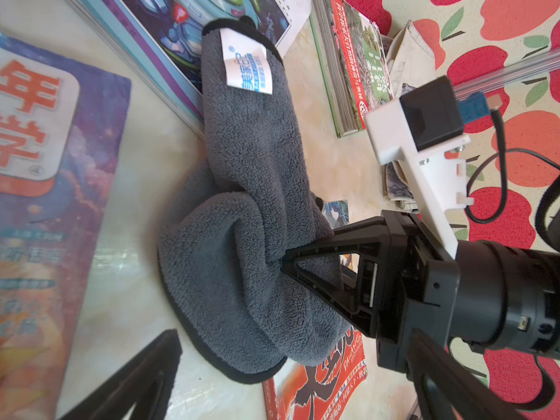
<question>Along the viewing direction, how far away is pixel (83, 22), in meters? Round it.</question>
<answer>0.13</answer>
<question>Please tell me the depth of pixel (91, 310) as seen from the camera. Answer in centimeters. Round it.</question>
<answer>12</answer>
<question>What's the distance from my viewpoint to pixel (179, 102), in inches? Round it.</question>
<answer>6</answer>
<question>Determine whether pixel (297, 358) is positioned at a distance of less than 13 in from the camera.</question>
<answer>yes</answer>
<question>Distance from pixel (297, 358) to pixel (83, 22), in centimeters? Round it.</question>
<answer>21</answer>
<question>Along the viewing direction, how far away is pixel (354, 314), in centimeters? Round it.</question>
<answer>13</answer>
